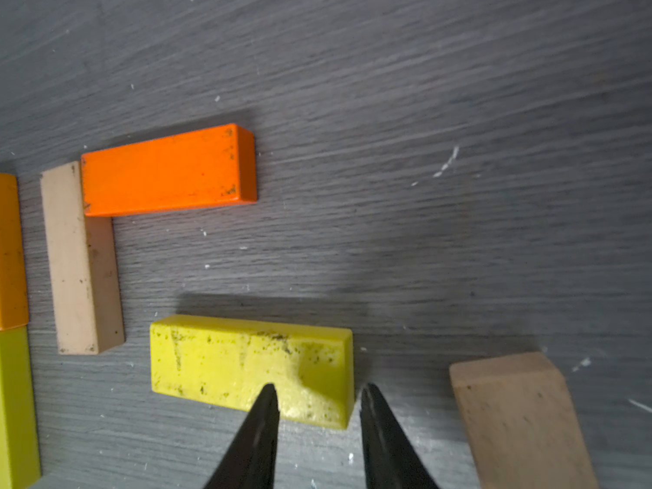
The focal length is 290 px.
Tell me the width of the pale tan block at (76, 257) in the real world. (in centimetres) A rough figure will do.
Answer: approx. 3 cm
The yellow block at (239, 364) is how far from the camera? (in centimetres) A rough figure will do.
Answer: approx. 11 cm
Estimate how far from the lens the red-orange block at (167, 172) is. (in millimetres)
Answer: approx. 125 mm
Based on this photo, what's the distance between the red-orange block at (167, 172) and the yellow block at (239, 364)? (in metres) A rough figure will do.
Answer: approx. 0.08 m
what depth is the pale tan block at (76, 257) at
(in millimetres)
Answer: approx. 145 mm
